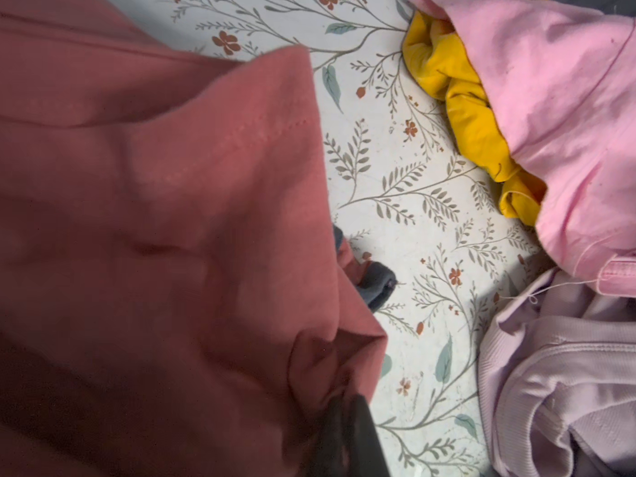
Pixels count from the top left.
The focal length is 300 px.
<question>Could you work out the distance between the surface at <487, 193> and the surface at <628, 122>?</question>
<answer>4.0 in</answer>
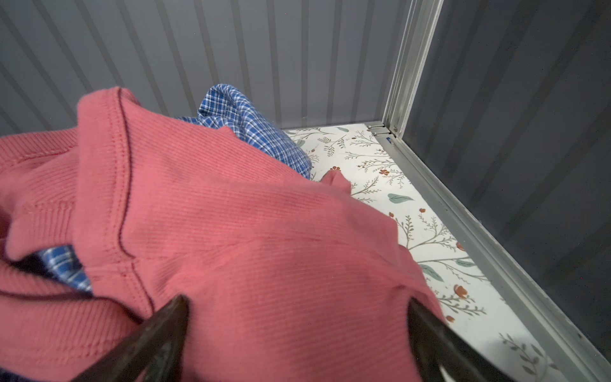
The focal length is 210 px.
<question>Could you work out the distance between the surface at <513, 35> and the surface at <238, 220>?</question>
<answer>14.2 in</answer>
